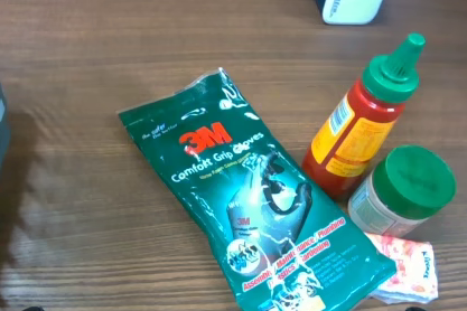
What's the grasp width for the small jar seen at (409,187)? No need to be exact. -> 62 millimeters.
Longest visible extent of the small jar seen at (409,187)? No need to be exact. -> 93 millimeters.
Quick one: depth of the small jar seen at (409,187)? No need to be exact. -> 308 millimeters.
